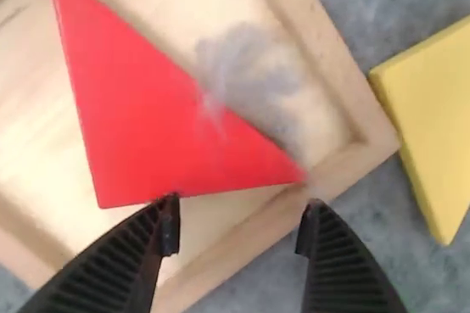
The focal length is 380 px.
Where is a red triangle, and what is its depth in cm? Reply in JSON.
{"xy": [157, 121], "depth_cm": 12.0}
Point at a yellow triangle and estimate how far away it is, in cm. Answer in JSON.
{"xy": [428, 129], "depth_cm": 12.6}
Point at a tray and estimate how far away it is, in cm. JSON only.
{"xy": [321, 45], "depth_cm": 11.8}
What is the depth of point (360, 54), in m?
0.125
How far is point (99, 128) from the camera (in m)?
0.119
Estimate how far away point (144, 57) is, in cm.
11.4
